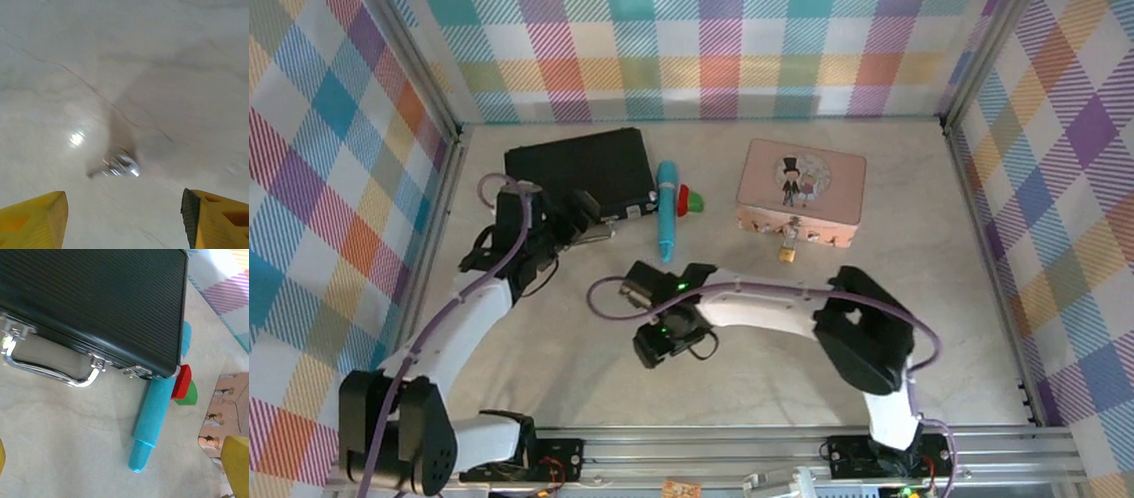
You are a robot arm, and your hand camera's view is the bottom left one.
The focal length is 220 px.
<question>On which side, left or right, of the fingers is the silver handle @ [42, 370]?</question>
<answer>left</answer>
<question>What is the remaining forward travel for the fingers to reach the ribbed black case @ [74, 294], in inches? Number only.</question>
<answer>5.6</answer>
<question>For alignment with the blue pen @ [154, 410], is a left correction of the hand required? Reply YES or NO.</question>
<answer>NO.</answer>
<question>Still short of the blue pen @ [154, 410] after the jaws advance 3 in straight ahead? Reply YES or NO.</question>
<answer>YES.</answer>
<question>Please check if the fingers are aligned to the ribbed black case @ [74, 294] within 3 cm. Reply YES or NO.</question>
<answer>NO.</answer>
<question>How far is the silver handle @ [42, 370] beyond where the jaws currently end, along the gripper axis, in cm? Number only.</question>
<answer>13.5</answer>
